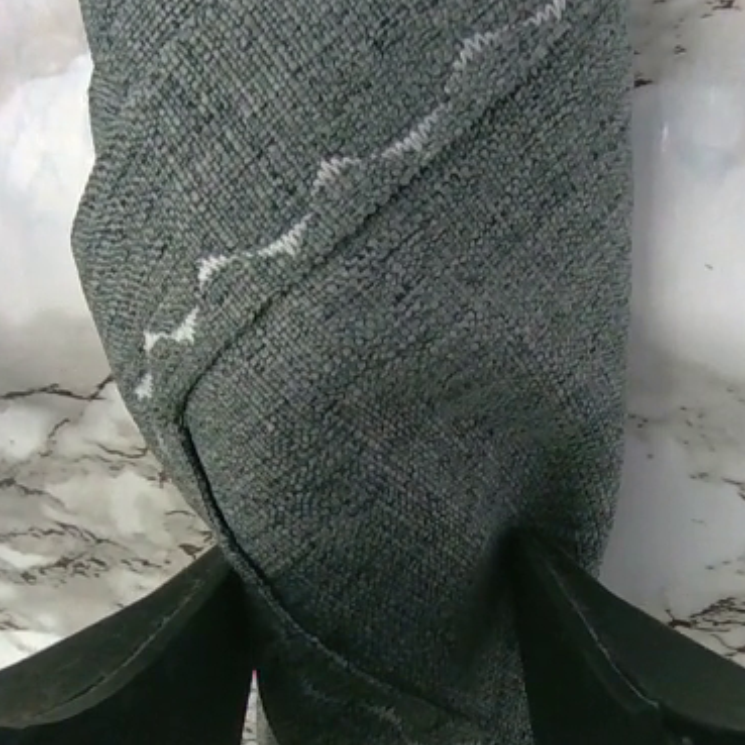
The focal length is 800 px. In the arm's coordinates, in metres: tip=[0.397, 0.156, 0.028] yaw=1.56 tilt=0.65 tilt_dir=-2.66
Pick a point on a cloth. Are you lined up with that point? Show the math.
Cloth: pixel (354, 227)
Going straight down, the gripper lands at: (387, 549)
Error right in the picture ≈ 0.007 m (measured in the arm's xy plane; from this camera angle, the point appears left of the landing spot)
Error up in the picture ≈ 0.060 m
Picture right, in the arm's axes = (cos(yaw), sin(yaw)) = (cos(1.56), sin(1.56)) = (0.011, 1.000)
Picture up, in the arm's axes = (-sin(yaw), cos(yaw)) = (-1.000, 0.011)
Move = error right × picture right + error up × picture up = 0.007 × (0.011, 1.000) + 0.060 × (-1.000, 0.011) = (-0.060, 0.008) m
New position = tip + move = (0.397, 0.156) + (-0.060, 0.008) = (0.337, 0.164) m
Distance to move = √((-0.060)² + 0.008²) = 0.061 m
Lined up (within 0.02 m)? 0.061 ≥ 0.02, so no
